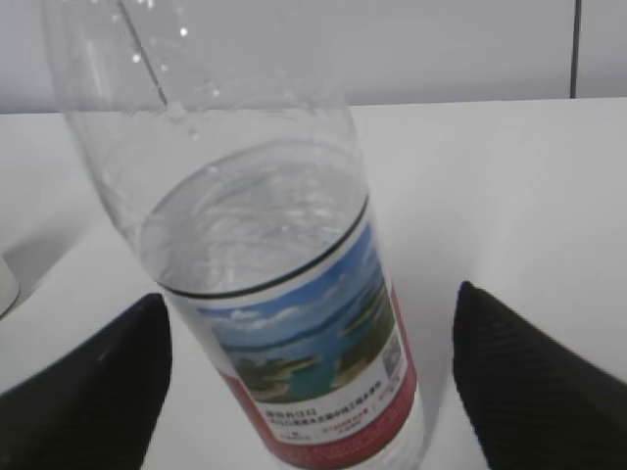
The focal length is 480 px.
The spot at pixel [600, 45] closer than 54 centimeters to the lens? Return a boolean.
True
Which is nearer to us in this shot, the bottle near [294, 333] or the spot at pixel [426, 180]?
bottle near [294, 333]
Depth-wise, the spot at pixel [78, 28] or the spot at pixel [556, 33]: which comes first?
spot at pixel [556, 33]
